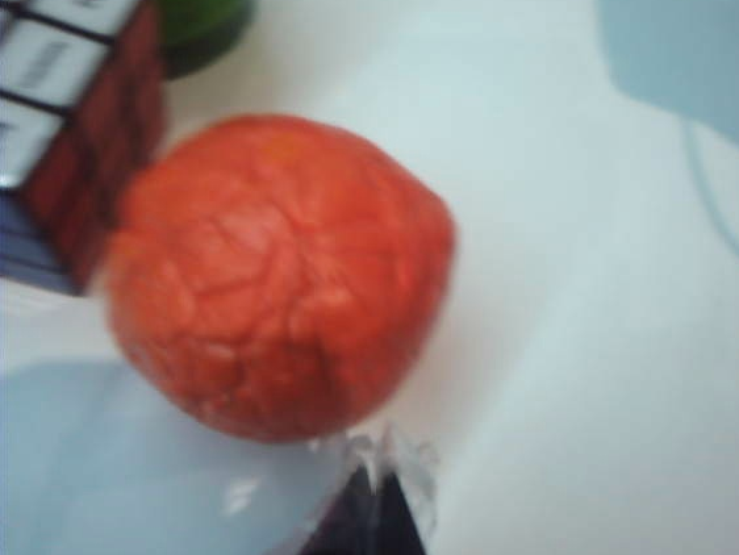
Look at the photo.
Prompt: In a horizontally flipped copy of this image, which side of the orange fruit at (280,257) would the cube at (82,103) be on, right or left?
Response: right

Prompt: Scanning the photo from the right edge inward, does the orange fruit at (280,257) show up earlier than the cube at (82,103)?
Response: yes

